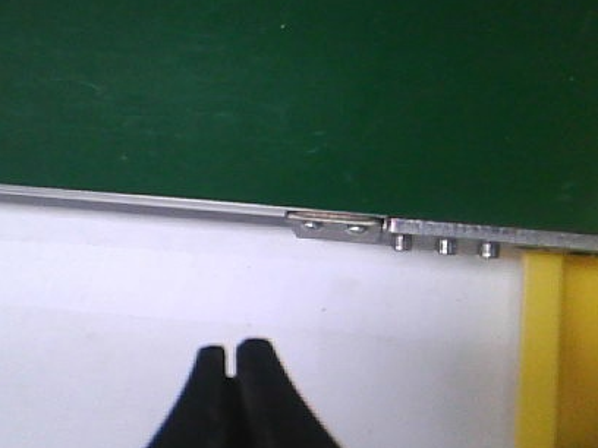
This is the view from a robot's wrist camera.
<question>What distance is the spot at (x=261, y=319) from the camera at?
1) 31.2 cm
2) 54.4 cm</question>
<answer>1</answer>
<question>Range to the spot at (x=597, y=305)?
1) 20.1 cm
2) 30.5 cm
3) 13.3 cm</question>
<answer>2</answer>
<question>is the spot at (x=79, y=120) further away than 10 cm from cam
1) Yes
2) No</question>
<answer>1</answer>
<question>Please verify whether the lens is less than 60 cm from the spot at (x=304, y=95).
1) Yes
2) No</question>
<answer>1</answer>
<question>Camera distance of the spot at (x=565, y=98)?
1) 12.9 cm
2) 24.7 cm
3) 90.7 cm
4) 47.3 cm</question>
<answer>2</answer>
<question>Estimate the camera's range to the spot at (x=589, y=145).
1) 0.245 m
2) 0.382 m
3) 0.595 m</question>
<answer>1</answer>
